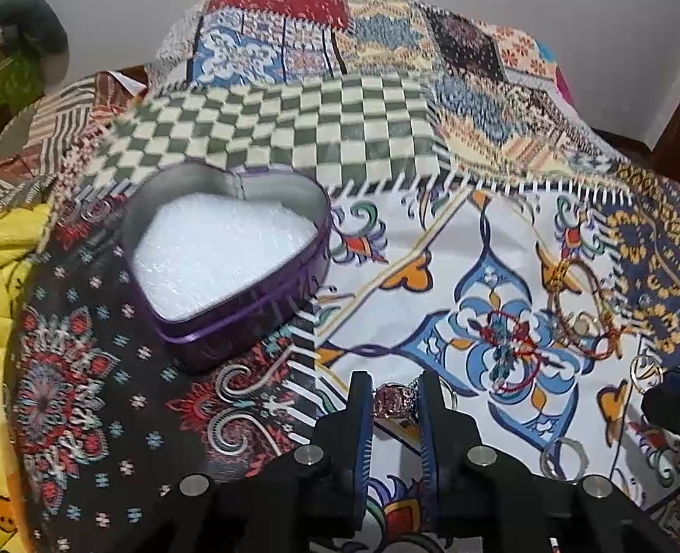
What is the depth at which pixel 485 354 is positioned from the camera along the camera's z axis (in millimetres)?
158

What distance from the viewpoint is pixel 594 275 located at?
195 millimetres

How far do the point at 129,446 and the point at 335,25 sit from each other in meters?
0.63

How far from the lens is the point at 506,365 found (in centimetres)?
15.5

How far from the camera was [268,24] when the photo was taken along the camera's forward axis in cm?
46.9

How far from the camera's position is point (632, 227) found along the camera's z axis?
0.21m

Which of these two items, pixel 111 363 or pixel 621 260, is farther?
pixel 621 260

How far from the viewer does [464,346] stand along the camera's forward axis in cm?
16.0

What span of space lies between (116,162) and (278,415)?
0.630ft

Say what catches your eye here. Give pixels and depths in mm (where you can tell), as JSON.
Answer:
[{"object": "pink-stone ring", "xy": [393, 400]}, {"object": "purple heart-shaped tin", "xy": [225, 256], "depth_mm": 160}]

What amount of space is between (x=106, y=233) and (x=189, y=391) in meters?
0.11

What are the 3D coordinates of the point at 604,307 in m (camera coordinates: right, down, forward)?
(0.160, 0.018, 0.187)

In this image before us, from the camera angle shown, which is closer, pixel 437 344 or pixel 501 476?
pixel 501 476

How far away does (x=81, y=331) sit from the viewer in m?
0.16

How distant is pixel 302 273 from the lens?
155mm

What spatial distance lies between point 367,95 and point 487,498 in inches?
9.86

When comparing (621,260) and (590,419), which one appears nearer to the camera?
(590,419)

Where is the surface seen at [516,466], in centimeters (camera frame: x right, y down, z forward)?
(3.7, 4.2, 6.8)
